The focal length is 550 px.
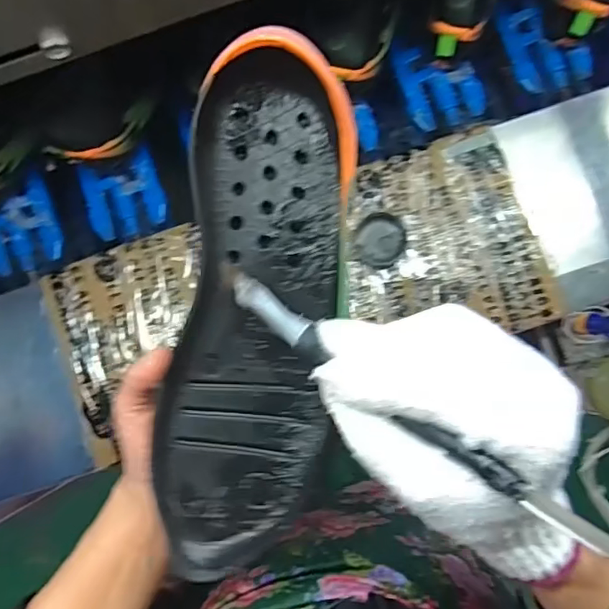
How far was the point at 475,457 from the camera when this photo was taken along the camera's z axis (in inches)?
8.66

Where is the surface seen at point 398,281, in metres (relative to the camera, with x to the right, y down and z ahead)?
(0.110, -0.027, 0.635)

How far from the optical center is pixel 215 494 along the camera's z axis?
0.30 m

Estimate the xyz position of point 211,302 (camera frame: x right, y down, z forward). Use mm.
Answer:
(-50, -1, 291)

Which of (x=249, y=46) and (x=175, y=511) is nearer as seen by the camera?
(x=249, y=46)

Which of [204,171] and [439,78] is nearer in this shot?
[204,171]

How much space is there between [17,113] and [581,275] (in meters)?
0.67

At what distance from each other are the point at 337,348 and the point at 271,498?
113 millimetres

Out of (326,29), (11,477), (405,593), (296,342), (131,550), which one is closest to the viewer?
(296,342)

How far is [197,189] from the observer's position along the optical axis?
0.893ft

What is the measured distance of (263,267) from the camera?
293 mm

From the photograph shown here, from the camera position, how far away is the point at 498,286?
2.067 feet

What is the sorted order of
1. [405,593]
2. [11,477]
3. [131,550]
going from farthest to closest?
1. [11,477]
2. [405,593]
3. [131,550]

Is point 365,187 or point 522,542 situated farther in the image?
point 365,187

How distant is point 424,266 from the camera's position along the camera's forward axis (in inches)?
25.01

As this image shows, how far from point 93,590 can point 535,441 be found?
265mm

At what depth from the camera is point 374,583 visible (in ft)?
1.20

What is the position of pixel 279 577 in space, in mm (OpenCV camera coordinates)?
(-18, 190, 381)

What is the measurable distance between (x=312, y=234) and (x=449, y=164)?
1.351 ft

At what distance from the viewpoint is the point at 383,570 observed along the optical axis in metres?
0.38

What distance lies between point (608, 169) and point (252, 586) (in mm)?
1240

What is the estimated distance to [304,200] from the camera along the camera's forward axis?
286 mm

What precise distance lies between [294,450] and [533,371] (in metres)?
0.13
